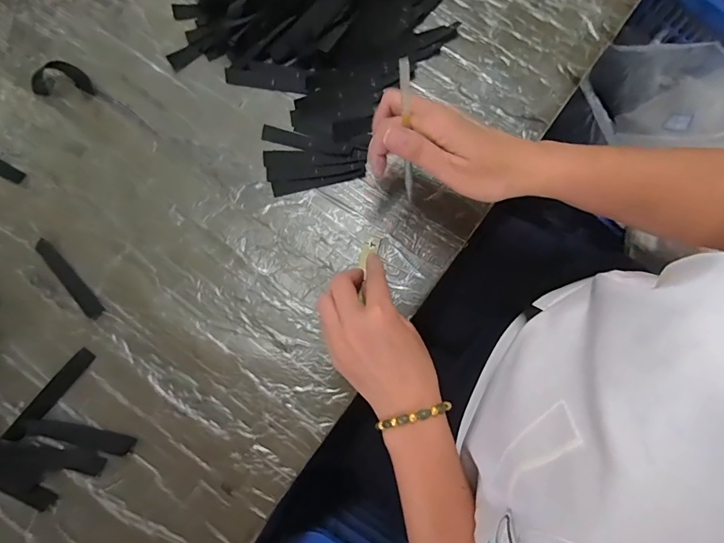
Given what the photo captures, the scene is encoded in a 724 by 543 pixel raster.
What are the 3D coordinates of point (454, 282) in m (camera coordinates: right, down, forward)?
(0.110, 0.013, 0.492)

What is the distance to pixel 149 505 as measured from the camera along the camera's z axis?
0.347 meters

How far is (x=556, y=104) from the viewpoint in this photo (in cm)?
42.0

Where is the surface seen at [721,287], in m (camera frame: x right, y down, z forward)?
(0.172, 0.008, 0.199)

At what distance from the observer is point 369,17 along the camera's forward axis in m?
0.415

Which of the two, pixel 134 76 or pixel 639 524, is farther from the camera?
pixel 134 76

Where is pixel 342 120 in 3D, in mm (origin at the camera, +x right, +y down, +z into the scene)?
(-20, -150, 413)

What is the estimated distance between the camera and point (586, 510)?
18.4 cm

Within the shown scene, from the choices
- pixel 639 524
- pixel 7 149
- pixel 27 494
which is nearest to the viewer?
pixel 639 524

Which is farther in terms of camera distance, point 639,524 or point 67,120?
point 67,120

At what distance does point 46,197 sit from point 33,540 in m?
0.298

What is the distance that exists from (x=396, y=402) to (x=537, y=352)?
11.4cm

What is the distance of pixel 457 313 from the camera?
0.499 m

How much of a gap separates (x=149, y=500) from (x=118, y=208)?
0.262 m

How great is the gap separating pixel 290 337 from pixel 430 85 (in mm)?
287

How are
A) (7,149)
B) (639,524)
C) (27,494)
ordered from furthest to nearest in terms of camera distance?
(7,149) > (27,494) > (639,524)

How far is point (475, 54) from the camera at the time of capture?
1.411 feet

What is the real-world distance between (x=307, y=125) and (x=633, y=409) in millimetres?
352

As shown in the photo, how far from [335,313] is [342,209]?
0.391 ft

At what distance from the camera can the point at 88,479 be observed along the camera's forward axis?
34.9 centimetres

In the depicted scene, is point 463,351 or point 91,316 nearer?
point 91,316

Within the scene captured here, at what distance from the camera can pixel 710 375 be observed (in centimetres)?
18.3

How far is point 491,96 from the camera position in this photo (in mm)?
420
